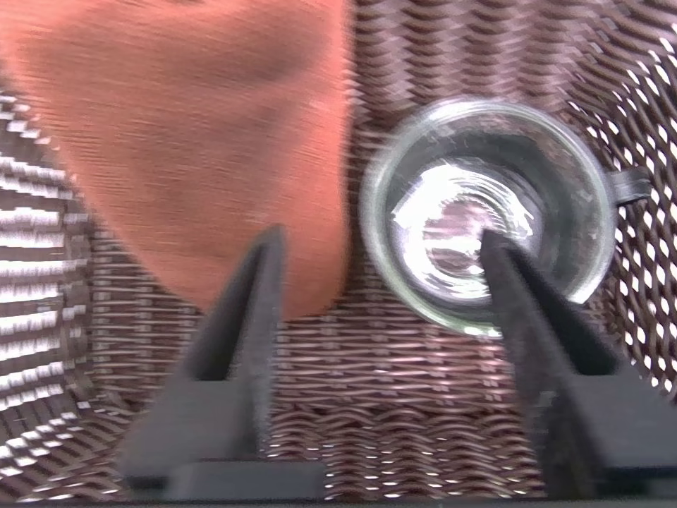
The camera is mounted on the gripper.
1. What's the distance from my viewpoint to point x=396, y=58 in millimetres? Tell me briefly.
Looks like 170 millimeters.
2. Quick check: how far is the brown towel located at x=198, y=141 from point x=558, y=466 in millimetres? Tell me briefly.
Just about 100 millimeters.
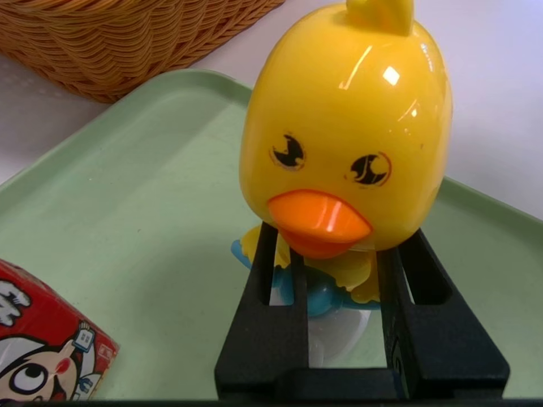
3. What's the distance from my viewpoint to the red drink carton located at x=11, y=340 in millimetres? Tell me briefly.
Looks like 98 millimeters.
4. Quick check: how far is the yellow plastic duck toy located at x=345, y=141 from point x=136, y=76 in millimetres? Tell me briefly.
Just about 183 millimeters.
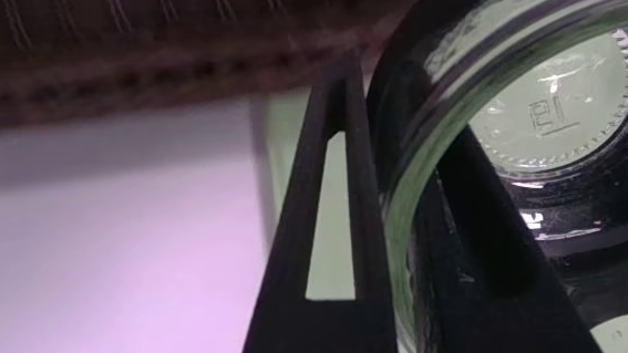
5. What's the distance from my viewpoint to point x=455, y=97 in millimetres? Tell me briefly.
Looks like 84 millimeters.
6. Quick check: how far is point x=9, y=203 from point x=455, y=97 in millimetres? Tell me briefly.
Just about 265 millimeters.
